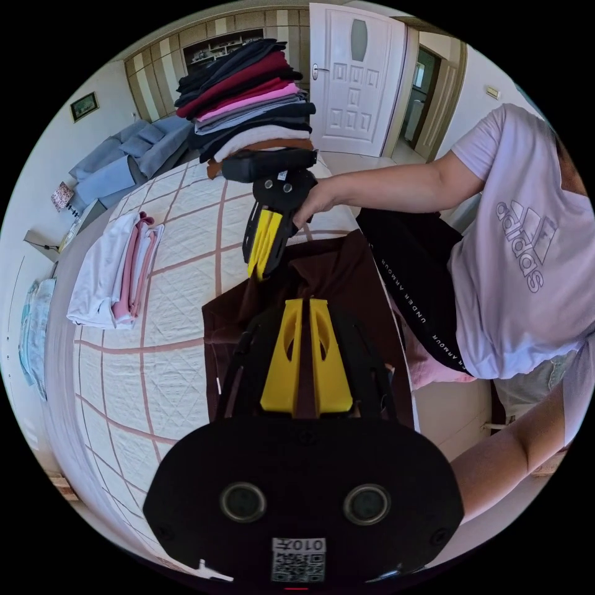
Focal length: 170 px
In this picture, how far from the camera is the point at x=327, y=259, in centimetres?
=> 32.7 cm
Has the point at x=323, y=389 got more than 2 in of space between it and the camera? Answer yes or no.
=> yes
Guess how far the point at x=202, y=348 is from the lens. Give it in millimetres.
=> 300 mm
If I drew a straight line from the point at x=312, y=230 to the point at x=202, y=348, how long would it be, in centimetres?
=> 35.2 cm
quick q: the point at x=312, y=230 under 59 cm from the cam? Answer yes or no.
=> yes
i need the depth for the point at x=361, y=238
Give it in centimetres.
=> 35.6 cm
